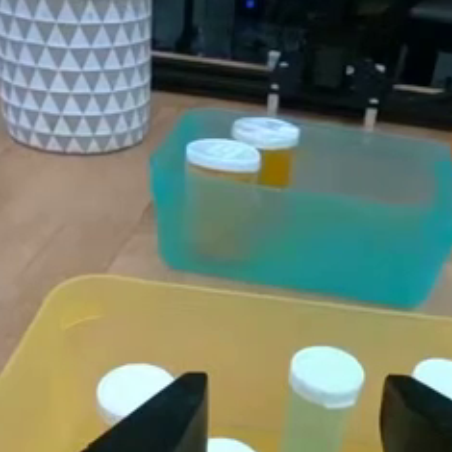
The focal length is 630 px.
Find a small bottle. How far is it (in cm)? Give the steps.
Position in the image: (326, 370)
Edge pixels: (286, 421), (344, 429)
Size in the image = √((344 − 286)² + (429 − 421)²) = 59 px
Actual size ≈ 2.1 cm
Distance from the camera = focal length × actual size ÷ size in the image = 630 × 2.1 ÷ 59 = 22.4 cm
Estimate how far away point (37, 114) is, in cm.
51.1
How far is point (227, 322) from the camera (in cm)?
26.2
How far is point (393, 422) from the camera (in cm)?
9.8
